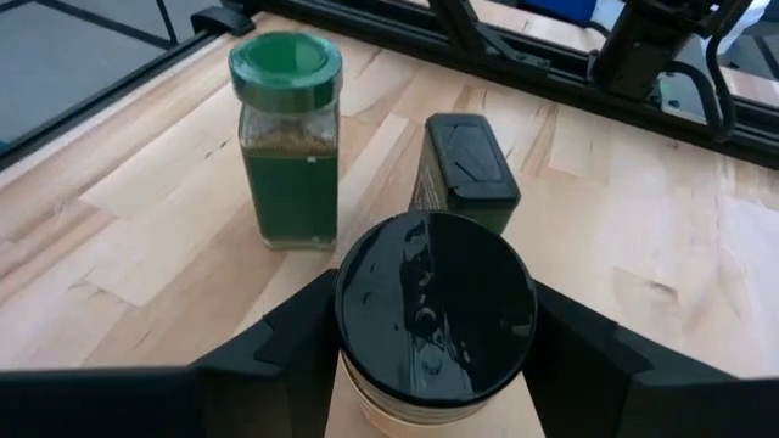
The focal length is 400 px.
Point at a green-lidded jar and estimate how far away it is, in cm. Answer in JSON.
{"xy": [285, 62], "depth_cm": 16.4}
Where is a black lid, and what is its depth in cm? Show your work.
Pixel: (436, 309)
Edge pixels: (336, 309), (536, 309)
Size in the image = 536 - 336 = 200 px
Actual size ≈ 4.3 cm
Depth = focal length × actual size / size in the image = 400 × 4.3 / 200 = 8.6 cm
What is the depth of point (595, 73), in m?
0.350
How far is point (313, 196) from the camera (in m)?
0.192
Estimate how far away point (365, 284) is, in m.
0.088
